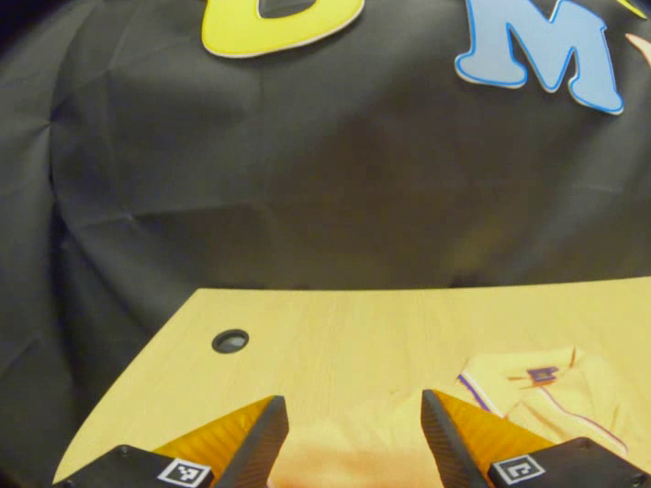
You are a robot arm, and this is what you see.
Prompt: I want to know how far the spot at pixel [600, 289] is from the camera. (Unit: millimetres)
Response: About 369 millimetres.

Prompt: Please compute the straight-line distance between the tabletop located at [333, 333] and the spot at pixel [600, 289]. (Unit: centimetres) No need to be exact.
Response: It comes to 51 centimetres.

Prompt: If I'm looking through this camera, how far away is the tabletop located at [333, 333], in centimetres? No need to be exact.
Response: 38 centimetres or so.

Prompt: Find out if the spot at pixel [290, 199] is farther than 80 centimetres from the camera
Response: Nope

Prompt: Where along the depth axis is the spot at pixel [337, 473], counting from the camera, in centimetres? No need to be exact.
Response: It's roughly 17 centimetres from the lens.

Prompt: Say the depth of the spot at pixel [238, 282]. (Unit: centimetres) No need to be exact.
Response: Around 54 centimetres.

